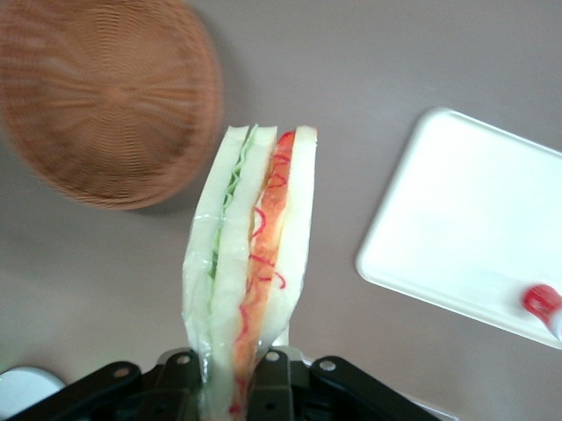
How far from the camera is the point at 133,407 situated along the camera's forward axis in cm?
10.1

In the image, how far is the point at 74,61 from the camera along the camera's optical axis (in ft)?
1.453

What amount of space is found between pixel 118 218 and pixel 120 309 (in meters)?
0.159

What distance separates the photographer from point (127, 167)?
478 millimetres

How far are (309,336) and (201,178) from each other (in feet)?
1.001

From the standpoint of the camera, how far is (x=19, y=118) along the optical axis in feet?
1.463

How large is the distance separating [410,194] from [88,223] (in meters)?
0.484

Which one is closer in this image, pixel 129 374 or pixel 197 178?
pixel 129 374

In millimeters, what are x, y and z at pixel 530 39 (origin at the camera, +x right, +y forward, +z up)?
(305, 419, 216)

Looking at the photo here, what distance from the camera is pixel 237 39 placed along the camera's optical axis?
0.438m

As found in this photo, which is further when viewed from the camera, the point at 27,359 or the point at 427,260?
the point at 27,359

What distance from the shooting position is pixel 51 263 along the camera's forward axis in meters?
0.547

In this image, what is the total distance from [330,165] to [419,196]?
13.2cm

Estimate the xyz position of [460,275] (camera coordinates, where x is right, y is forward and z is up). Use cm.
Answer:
(26.5, 50.8, -9.1)

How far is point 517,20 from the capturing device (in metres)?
0.414

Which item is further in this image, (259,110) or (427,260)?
(427,260)

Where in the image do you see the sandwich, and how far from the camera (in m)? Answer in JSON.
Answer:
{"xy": [250, 264], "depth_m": 0.131}

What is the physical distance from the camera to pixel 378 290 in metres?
0.525
